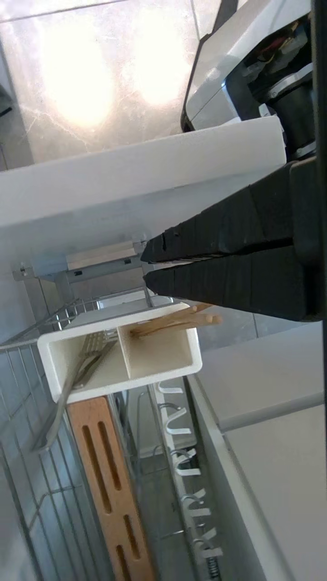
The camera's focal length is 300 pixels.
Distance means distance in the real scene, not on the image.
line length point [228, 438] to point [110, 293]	20 inches.
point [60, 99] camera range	30 inches.
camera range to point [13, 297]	25 inches.
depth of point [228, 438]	19 inches.
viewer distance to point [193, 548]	17 inches.
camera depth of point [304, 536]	12 inches.
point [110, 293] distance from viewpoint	34 inches.
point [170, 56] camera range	32 inches.
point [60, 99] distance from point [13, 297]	21 inches.
